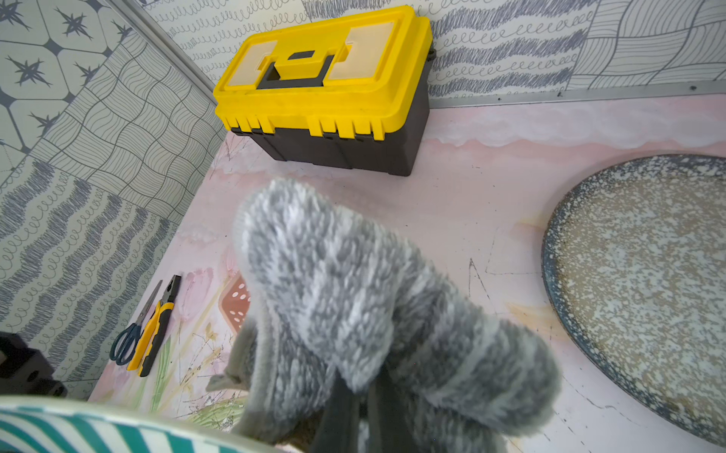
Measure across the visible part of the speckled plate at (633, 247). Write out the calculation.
True size ≈ 25.1 cm
Edge pixels: (634, 160), (634, 396)
Size in pixels = 396 - 160 = 236 px
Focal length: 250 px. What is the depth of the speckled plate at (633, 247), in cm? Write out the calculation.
Distance from the camera = focal length × true size / size in pixels = 250 × 25.1 / 236 = 26.6 cm
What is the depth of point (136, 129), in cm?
57.1
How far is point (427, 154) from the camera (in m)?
0.453
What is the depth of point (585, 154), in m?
0.359
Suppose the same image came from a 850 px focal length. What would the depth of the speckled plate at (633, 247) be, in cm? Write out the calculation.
Distance from the camera = focal length × true size / size in pixels = 850 × 25.1 / 236 = 90.4 cm
